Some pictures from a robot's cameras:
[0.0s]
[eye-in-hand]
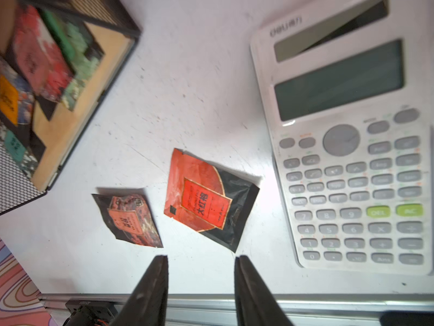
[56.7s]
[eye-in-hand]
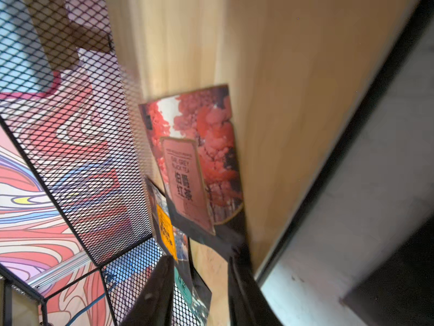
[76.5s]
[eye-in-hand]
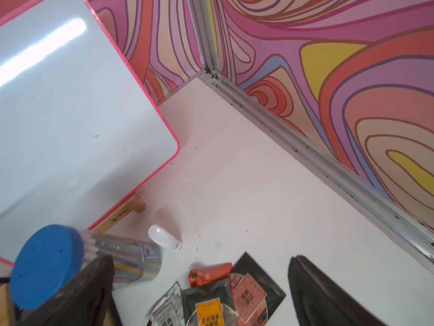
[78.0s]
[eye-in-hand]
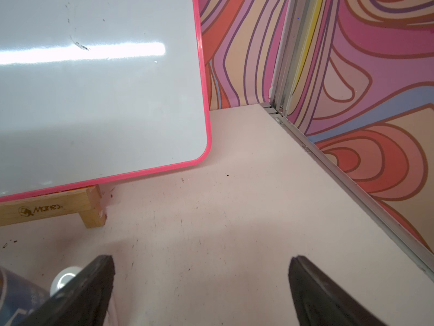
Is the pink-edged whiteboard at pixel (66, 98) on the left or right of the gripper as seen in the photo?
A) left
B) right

A) left

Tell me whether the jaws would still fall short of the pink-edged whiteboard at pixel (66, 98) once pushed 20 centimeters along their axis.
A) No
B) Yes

A) No

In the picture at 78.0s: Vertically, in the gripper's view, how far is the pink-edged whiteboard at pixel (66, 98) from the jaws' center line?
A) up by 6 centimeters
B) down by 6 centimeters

A) up by 6 centimeters

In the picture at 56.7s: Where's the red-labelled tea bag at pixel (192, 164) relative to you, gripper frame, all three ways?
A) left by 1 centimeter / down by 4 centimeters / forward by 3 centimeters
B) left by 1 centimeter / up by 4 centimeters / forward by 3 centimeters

B) left by 1 centimeter / up by 4 centimeters / forward by 3 centimeters

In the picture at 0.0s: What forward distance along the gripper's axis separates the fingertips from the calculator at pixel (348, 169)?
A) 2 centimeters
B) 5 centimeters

B) 5 centimeters

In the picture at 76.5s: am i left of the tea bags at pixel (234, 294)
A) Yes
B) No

A) Yes

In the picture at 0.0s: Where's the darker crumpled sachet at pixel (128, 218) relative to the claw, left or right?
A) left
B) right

A) left

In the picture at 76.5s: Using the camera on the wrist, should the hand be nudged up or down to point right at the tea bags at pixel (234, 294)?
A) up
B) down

B) down

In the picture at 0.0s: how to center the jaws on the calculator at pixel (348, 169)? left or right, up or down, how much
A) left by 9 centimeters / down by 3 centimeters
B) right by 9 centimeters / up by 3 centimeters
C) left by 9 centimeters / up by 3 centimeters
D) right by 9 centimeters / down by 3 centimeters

B) right by 9 centimeters / up by 3 centimeters

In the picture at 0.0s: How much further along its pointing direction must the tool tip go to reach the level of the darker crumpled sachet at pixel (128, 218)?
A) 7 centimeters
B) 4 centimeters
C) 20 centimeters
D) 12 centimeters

D) 12 centimeters

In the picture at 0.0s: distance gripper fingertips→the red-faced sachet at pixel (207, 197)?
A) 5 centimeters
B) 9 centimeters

B) 9 centimeters

